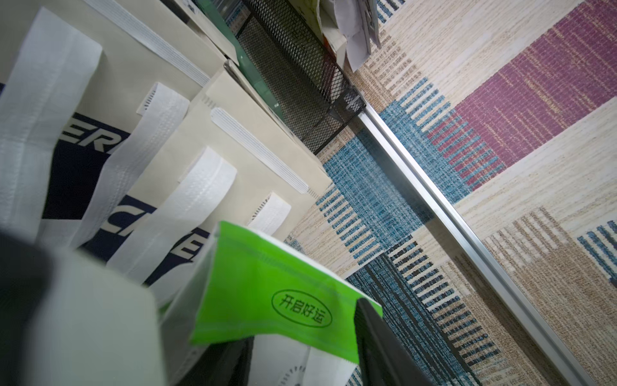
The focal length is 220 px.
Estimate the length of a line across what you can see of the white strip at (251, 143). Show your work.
True size ≈ 9.4 cm
Edges: (211, 110), (307, 190)
Size in the image = √((307 − 211)² + (190 − 110)²) = 125 px
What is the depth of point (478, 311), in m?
0.402
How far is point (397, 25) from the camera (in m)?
0.412
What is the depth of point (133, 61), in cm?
14.1
